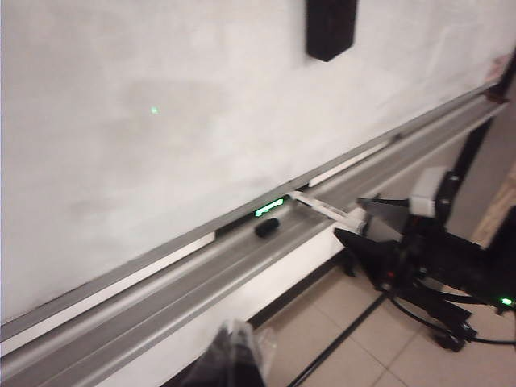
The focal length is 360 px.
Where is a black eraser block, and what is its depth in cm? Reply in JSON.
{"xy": [266, 227], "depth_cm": 47.7}
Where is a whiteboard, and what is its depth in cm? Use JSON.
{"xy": [155, 114], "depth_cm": 30.1}
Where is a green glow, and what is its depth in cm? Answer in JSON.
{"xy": [259, 213], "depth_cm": 49.3}
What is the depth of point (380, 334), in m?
1.459
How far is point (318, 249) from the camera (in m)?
1.448
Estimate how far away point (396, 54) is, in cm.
52.7
